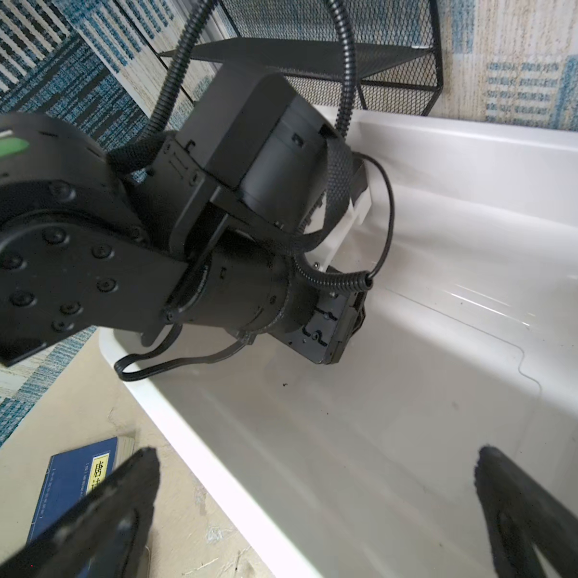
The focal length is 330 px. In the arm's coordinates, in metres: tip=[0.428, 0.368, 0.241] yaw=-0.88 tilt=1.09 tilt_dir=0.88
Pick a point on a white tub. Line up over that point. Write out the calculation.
White tub: at (571, 332)
Spot straight below the gripper: (409, 500)
Error right in the image ≈ 0.150 m
Error up in the image ≈ 0.107 m
Image right, in the arm's axes = (cos(yaw), sin(yaw)) = (cos(-0.88), sin(-0.88)) = (0.637, -0.771)
Image up, in the arm's axes = (-sin(yaw), cos(yaw)) = (0.771, 0.637)
Move = error right · image right + error up · image up = 0.150 · (0.637, -0.771) + 0.107 · (0.771, 0.637) = (0.178, -0.047) m
Target = tip + move = (0.428, 0.368) + (0.178, -0.047) = (0.606, 0.321) m
Length of the move = √(0.178² + (-0.047)²) = 0.184 m
Lined up before moving (within 0.02 m)? 0.184 ≥ 0.02, so no
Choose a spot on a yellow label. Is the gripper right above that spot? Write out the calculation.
Yellow label: at (99, 462)
Spot straight below the gripper: (409, 500)
Error right in the image ≈ -0.343 m
Error up in the image ≈ 0.042 m
Image right, in the arm's axes = (cos(yaw), sin(yaw)) = (cos(-0.88), sin(-0.88)) = (0.637, -0.771)
Image up, in the arm's axes = (-sin(yaw), cos(yaw)) = (0.771, 0.637)
Move = error right · image right + error up · image up = -0.343 · (0.637, -0.771) + 0.042 · (0.771, 0.637) = (-0.186, 0.291) m
Target = tip + move = (0.428, 0.368) + (-0.186, 0.291) = (0.242, 0.659) m
Length of the move = √((-0.186)² + 0.291²) = 0.345 m
Lined up (within 0.02 m)? 0.345 ≥ 0.02, so no
